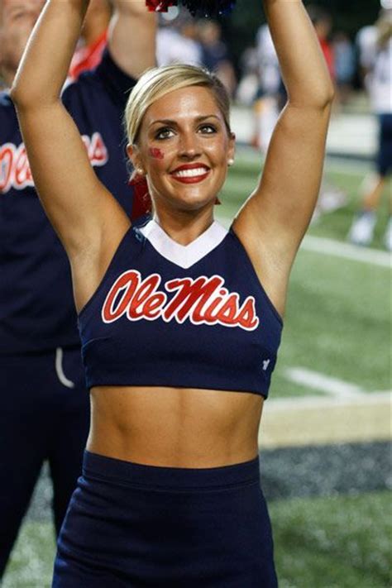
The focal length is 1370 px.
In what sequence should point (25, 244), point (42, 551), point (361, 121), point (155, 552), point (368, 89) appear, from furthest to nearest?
point (368, 89), point (361, 121), point (42, 551), point (25, 244), point (155, 552)

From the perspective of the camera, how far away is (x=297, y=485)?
5.75m

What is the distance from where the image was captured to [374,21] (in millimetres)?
44375

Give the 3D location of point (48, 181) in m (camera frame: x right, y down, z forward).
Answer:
(-0.31, -0.24, 2.88)

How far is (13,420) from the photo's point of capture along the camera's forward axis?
3.59 meters

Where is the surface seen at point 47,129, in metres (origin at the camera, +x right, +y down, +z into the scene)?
(-0.31, -0.34, 2.87)

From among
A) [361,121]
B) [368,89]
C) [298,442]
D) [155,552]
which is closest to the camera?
[155,552]

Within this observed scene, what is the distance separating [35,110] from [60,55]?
0.42 feet

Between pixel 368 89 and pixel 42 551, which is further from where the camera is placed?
pixel 368 89

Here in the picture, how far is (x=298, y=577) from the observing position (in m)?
4.72

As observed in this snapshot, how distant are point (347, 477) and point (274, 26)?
11.2 ft

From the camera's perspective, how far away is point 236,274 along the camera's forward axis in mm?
2824

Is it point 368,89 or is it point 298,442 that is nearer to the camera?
point 298,442

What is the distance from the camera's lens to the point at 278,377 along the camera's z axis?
739 cm

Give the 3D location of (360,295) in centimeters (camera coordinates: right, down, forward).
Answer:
(117, 1, 968)

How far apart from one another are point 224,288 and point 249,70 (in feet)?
126

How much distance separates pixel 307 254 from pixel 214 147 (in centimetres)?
861

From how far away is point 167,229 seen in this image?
2.90 metres

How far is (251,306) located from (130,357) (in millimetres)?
270

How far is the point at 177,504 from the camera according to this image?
2709mm

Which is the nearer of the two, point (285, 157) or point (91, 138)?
point (285, 157)

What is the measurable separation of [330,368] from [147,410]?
4.96 metres

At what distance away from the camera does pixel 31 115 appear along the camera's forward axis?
2865 millimetres
